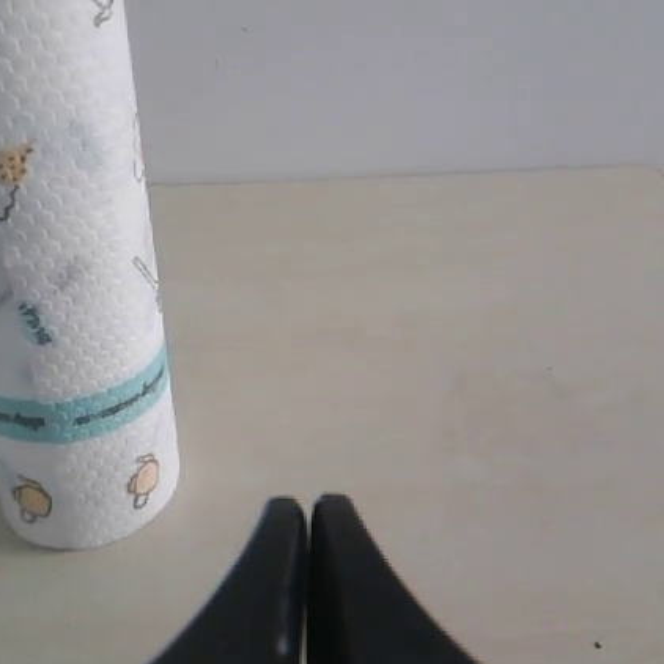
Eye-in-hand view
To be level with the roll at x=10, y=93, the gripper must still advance 14.7 cm.
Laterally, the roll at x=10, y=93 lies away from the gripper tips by 9.0 cm left.
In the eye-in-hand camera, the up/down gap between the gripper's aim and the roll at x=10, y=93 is 6.0 cm up.
